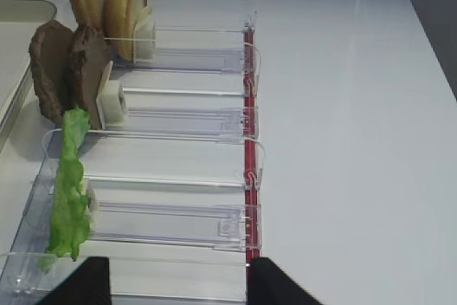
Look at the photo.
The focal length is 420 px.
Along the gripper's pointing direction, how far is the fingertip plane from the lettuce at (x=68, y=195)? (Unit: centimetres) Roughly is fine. Approx. 13cm.
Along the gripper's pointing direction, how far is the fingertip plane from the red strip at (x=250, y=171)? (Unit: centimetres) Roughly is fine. Approx. 25cm.
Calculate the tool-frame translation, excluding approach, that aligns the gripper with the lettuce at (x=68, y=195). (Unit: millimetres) 67mm left, then 27mm down.
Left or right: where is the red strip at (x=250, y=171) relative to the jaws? Right.
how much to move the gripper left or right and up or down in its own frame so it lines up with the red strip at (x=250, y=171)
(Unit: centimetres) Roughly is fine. 6cm right, then 5cm down.
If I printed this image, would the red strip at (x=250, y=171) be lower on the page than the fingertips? No.
